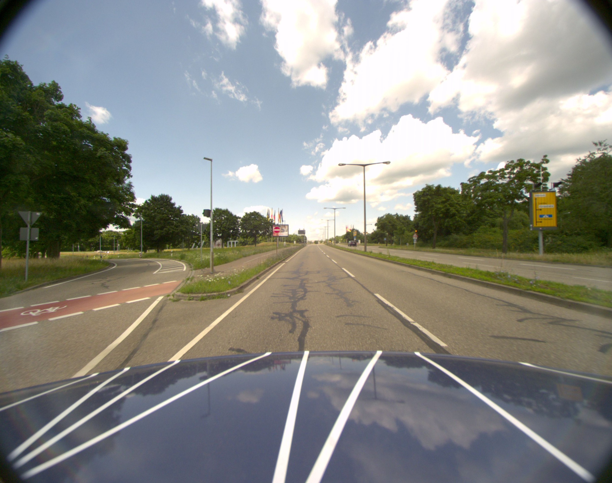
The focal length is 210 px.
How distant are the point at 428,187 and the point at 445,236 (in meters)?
20.4

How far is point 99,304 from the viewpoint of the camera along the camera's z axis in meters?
6.68

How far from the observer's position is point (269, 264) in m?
13.1

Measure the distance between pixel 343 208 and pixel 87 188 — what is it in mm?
48793

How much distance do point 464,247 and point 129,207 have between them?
1830 inches

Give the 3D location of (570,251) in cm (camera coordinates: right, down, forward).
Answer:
(2499, 77, 2042)

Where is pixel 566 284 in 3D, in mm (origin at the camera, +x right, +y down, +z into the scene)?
(9593, 1503, 7958)

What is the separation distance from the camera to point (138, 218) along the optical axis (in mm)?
49569

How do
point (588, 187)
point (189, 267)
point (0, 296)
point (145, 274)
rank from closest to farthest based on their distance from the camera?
point (0, 296) < point (145, 274) < point (189, 267) < point (588, 187)

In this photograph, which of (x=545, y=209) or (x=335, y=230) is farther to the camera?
(x=335, y=230)

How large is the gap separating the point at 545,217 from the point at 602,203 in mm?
10623

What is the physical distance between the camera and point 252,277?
30.4 feet

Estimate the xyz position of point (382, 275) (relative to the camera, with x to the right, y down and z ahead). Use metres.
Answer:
(3.62, 1.53, 10.34)

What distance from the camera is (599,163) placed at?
19.9 meters

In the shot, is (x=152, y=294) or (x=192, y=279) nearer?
(x=152, y=294)

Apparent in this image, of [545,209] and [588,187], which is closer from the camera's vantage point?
[545,209]

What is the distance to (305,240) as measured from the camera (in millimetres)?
78091

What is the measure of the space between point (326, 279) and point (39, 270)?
18064 mm

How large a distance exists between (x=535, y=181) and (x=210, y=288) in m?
29.8

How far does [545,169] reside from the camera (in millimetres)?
18419

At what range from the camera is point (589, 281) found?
8.83 metres

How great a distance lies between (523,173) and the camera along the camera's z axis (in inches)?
763

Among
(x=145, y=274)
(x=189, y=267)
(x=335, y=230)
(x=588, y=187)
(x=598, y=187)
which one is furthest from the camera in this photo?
(x=335, y=230)
